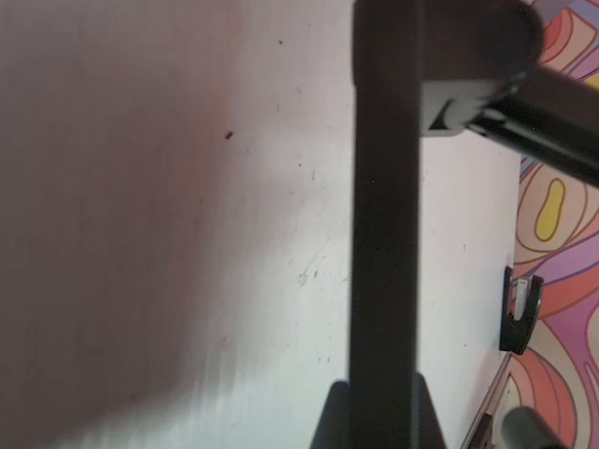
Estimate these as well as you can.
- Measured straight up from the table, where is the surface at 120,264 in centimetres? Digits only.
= 0.0
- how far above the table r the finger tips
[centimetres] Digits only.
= 4.7
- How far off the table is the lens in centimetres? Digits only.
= 8.8
